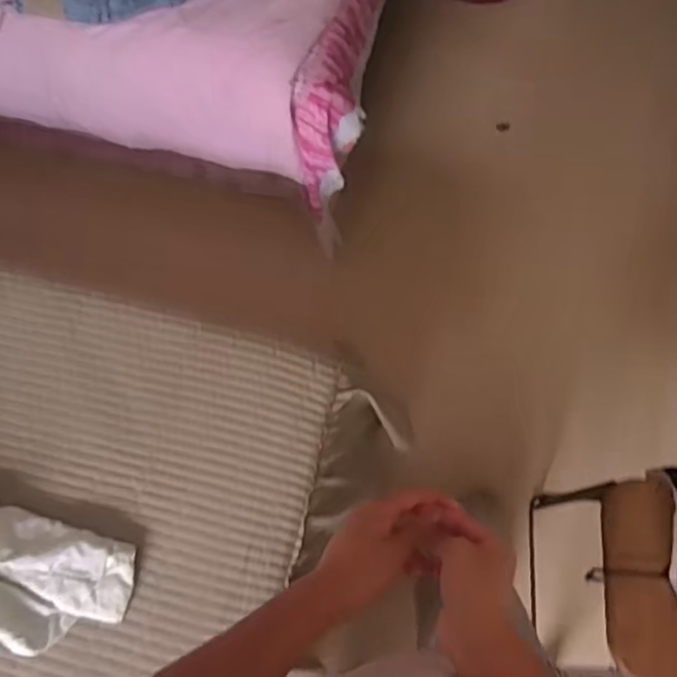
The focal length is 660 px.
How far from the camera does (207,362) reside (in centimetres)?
107.7

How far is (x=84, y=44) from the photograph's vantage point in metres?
1.364

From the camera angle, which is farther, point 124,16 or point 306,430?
point 124,16

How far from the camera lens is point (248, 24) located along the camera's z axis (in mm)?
1346

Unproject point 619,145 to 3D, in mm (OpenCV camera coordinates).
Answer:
(899, -616, 2019)

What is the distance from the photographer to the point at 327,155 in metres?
1.351

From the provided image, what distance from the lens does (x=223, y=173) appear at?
1762 mm

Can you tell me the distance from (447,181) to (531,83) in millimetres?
424

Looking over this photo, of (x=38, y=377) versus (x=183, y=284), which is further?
(x=183, y=284)

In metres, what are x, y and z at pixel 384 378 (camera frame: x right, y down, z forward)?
(0.144, 0.119, 1.992)

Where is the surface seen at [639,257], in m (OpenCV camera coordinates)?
(0.932, -0.252, 1.963)

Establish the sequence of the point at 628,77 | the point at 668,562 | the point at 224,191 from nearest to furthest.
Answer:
the point at 668,562 → the point at 224,191 → the point at 628,77

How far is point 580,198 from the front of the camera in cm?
206.0

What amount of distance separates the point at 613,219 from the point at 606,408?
2.351 feet

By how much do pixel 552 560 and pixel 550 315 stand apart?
2.771 feet

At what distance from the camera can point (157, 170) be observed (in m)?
1.694

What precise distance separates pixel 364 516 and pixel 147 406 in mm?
616

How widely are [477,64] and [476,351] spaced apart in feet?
3.111

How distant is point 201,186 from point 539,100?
1128mm

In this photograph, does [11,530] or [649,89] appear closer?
[11,530]

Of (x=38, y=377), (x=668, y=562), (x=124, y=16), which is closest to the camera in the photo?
(x=668, y=562)

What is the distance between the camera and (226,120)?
4.738 ft

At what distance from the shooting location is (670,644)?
0.906m
